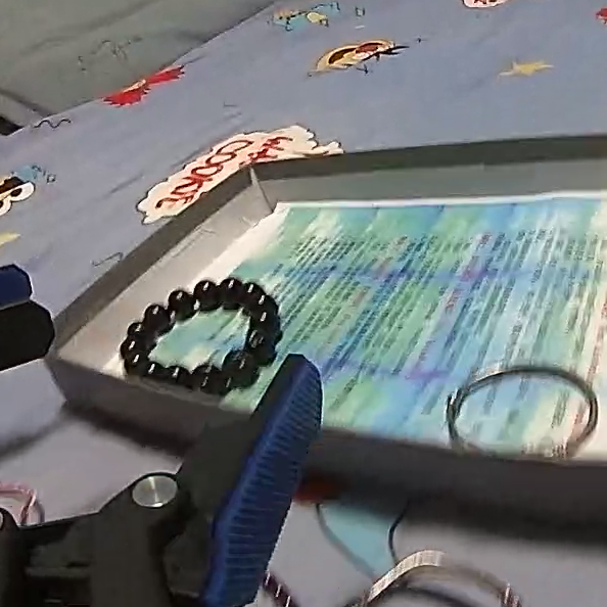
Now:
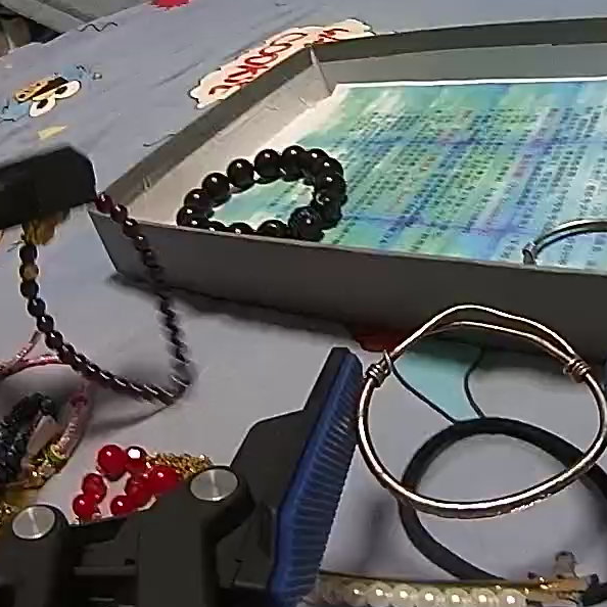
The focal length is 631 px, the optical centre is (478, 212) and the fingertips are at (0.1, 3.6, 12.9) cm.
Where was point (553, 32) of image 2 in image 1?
[487, 152]
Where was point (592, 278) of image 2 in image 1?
[504, 459]
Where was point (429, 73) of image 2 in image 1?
[366, 192]
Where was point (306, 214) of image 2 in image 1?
[239, 357]
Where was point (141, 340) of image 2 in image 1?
[85, 478]
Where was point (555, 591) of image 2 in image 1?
out of view
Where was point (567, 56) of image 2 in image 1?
[501, 177]
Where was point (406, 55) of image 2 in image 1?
[343, 175]
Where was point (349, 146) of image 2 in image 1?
[286, 275]
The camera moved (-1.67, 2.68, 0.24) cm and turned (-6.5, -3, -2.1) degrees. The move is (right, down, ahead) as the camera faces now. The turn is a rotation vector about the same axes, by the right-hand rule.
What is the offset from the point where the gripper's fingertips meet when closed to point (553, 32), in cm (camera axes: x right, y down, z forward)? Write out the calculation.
Match in image 1: (487, 152)
Lens distortion: too large to triangulate
Depth by eye ≈ 31.8 cm
Right of the camera ≈ 3.9 cm
Down from the camera ≈ -9.4 cm
Offset = (right, down, depth) - fingertips = (3.9, -9.4, 31.8) - (0.1, 3.6, 12.9) = (3.8, -13.0, 18.9) cm
If I closed now, would that point be between the fingertips? no
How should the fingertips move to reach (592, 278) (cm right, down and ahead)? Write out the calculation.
Match in image 1: (504, 459)
Lens distortion: too large to triangulate
Depth by eye ≈ 14.7 cm
Right of the camera = (x - centre x) * depth / focal length = (592 - 478) * 14.7 / 631 = 2.7 cm
Down from the camera = (y - centre y) * depth / focal length = (278 - 212) * 14.7 / 631 = 1.5 cm
Offset = (right, down, depth) - fingertips = (2.7, 1.5, 14.7) - (0.1, 3.6, 12.9) = (2.6, -2.1, 1.8) cm
If I closed now, would that point be between the fingertips? no
